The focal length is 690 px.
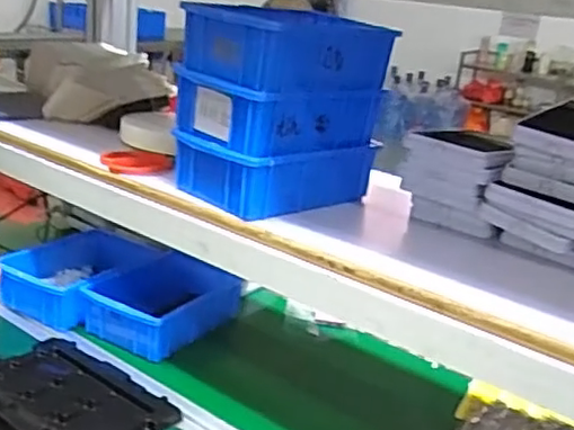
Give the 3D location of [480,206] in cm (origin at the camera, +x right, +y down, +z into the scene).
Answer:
(18.1, -0.7, 65.7)

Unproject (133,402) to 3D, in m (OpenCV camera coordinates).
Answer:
(-0.166, 0.203, 0.726)

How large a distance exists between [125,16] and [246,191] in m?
0.653

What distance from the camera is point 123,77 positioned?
3.219 feet

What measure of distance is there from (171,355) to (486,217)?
415 millimetres

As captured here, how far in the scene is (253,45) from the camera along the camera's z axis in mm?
604

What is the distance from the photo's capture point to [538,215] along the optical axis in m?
0.621

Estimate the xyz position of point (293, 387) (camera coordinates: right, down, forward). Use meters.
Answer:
(0.008, 0.217, 0.854)

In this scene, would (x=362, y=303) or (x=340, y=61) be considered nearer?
(x=362, y=303)

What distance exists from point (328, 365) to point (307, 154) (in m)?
0.340

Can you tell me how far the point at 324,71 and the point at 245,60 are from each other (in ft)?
0.277

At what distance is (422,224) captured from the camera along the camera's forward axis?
2.387ft

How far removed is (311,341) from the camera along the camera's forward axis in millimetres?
939

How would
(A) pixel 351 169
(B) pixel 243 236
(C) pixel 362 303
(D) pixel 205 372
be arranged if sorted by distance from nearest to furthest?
(C) pixel 362 303 → (B) pixel 243 236 → (A) pixel 351 169 → (D) pixel 205 372

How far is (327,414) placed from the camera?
0.810m

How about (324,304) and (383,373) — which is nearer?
(324,304)

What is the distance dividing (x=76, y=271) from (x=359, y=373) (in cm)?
43.0

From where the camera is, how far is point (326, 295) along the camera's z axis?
60.3 cm

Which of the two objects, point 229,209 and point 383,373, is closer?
point 229,209

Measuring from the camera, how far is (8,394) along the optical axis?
28.01 inches

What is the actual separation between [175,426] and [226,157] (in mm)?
289

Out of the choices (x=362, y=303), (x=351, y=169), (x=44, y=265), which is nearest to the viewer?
(x=362, y=303)

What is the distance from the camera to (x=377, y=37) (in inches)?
27.44
